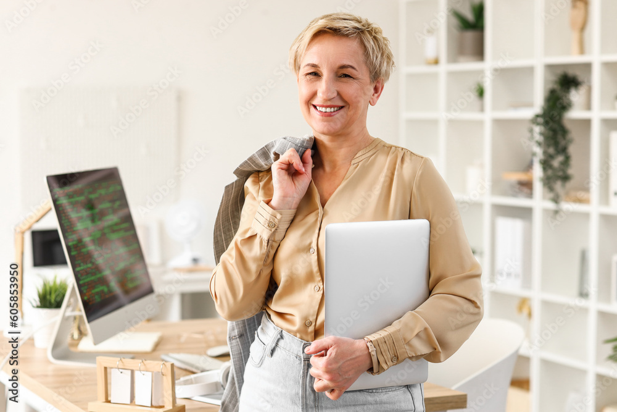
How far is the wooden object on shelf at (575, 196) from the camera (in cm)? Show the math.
Edges: (564, 196), (590, 198)
Real span ≈ 13.2 cm
Span in the image = sqrt((590 - 564)^2 + (198 - 196)^2) = 26 px
Focal length ≈ 640 px
Distance from the camera = focal length * real span / span in the image = 640 * 13.2 / 26 = 324.9 cm
